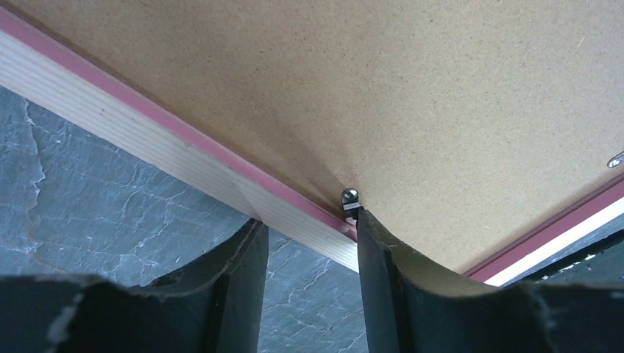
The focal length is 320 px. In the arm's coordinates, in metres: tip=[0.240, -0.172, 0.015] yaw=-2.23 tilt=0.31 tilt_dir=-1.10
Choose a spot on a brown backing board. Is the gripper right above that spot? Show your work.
Brown backing board: pixel (438, 104)
Spot straight below the gripper: (312, 216)
Offset right in the image ≈ 0.050 m
Offset up in the image ≈ 0.054 m
Image right, in the arm's axes = (cos(yaw), sin(yaw)) = (cos(-2.23), sin(-2.23)) = (-0.612, -0.790)
Image up, in the arm's axes = (-sin(yaw), cos(yaw)) = (0.790, -0.612)
Move = offset right * image right + offset up * image up = 0.050 * (-0.612, -0.790) + 0.054 * (0.790, -0.612) = (0.012, -0.073) m
Goal = tip + move = (0.240, -0.172) + (0.012, -0.073) = (0.252, -0.245) m
Length of the move = sqrt(0.012^2 + (-0.073)^2) = 0.074 m
Lined up (within 0.02 m)? 0.074 >= 0.02, so no
